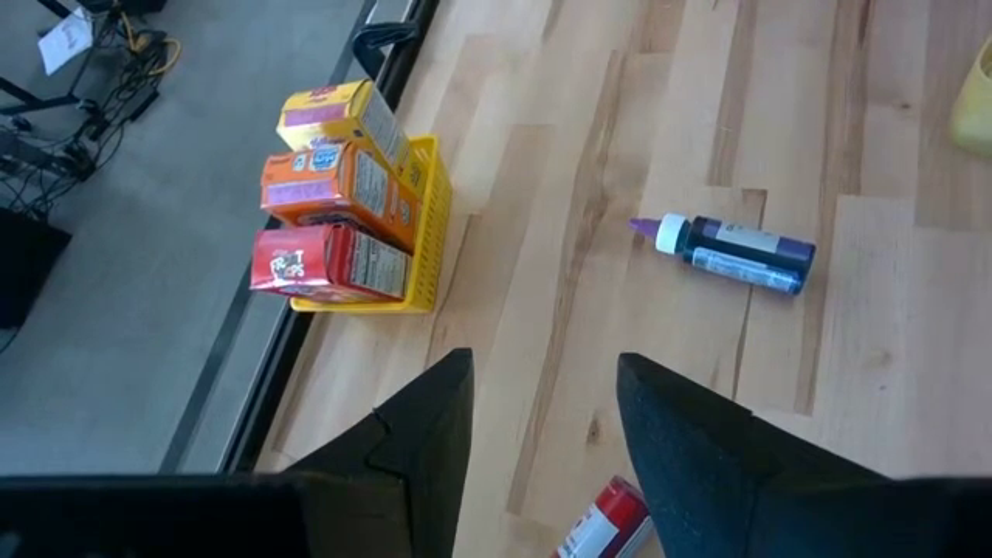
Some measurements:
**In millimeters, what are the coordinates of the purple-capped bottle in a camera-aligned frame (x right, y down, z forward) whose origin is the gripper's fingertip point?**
(152, -36, 208)

